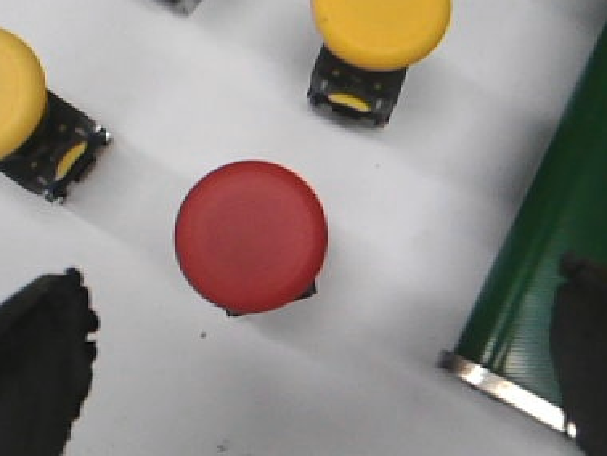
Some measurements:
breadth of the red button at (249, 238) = 3.8 centimeters
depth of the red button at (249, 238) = 19.6 centimeters
